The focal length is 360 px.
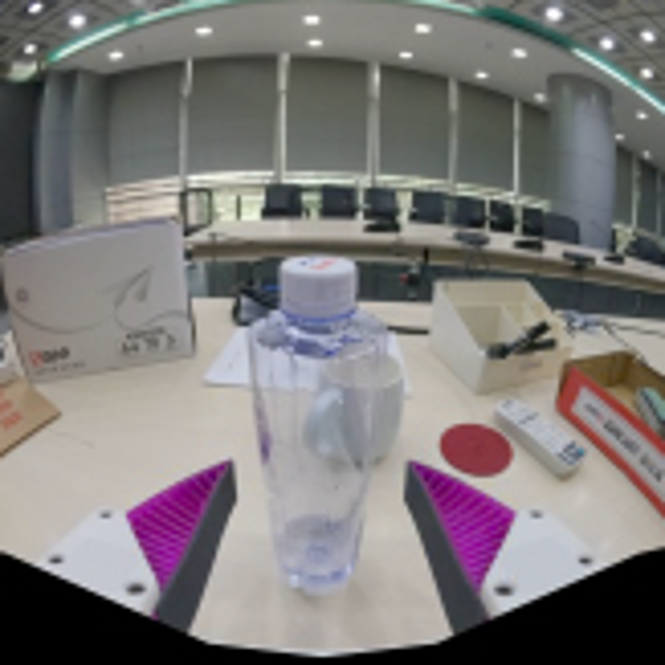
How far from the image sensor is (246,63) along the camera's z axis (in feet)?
13.03

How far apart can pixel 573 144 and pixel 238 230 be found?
4.24 m

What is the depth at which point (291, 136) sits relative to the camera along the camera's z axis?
4.61m

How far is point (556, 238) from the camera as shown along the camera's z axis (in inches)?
118.54

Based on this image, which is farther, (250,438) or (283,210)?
(283,210)

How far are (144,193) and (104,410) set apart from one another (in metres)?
5.17

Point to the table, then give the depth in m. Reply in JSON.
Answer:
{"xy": [112, 430], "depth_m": 0.369}

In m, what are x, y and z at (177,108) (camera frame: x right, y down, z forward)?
(-2.226, -3.260, 4.035)

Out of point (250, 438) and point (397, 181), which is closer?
point (250, 438)

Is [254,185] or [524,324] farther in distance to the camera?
[254,185]

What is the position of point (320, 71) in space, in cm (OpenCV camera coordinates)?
(-15.8, -389.2, 425.3)

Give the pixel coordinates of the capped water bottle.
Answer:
[316, 430]

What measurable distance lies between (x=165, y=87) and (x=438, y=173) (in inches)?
177.51

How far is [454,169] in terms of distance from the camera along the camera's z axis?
5.24 m

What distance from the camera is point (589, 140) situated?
304.3 cm

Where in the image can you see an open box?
(650,430)

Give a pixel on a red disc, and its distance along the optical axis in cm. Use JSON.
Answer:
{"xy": [475, 450], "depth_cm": 37.0}

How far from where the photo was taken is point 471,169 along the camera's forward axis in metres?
5.27

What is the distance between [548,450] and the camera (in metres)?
0.33

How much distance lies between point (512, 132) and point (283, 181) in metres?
4.22

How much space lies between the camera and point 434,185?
208.93 inches
